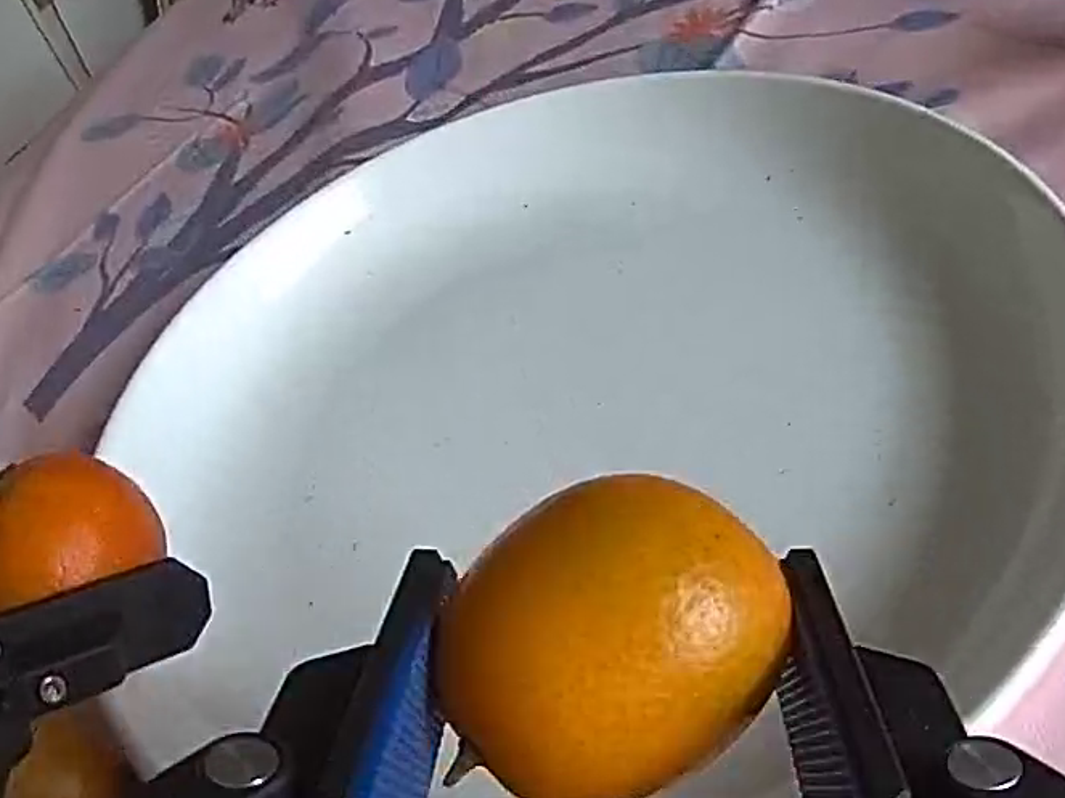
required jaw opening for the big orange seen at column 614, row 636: 3.9 cm
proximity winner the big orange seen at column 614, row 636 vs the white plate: the big orange
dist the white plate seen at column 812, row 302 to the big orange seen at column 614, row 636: 17.6 cm
